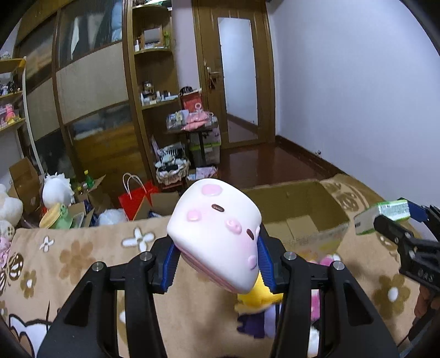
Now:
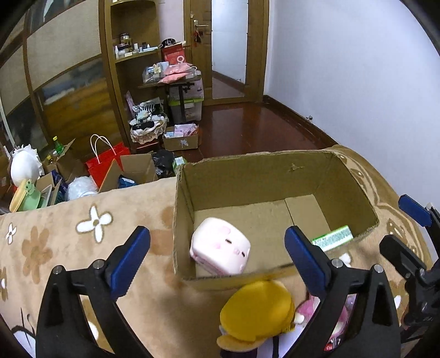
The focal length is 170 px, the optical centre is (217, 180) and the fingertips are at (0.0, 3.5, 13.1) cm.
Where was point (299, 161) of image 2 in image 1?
[292, 190]
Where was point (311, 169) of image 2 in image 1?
[302, 195]
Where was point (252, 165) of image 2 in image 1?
[256, 195]
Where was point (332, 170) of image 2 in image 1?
[317, 194]
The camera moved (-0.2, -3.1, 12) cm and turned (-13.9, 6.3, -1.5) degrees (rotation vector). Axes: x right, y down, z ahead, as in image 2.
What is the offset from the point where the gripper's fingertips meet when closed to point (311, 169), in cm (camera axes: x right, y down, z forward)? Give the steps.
Match in image 1: (302, 195)
Lens distortion: large, but it has little effect on this depth
Without the rotation = (302, 195) rotated by (13.9, -6.3, 1.5) degrees = (280, 156)
Disparity in x = 280 - 311 = -31 px
Pixels from centre = 280 - 217 = 63 px
Depth = (focal length × move right - pixels from centre × move ahead) / disparity = (170 × (-0.2) - 63 × 12) / (-31) = (-34 - 756) / (-31) = -790 / (-31) = 25.5 cm
Right of the camera ≈ 15.8 cm
Down from the camera ≈ -1.8 cm
From the fingertips = (right, down, depth) - fingertips = (15.8, -1.8, 25.5) - (0.0, 3.5, 13.1) = (15.8, -5.3, 12.4) cm
Between the fingers? no
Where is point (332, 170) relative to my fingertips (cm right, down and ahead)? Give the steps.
Match in image 1: (317, 194)
Lens distortion: too large to triangulate
Estimated depth ≈ 23.3 cm
Right of the camera ≈ 18.9 cm
Down from the camera ≈ -1.7 cm
From the fingertips = (right, down, depth) - fingertips = (18.9, -1.7, 23.3) - (0.0, 3.5, 13.1) = (18.9, -5.2, 10.2) cm
Between the fingers? no
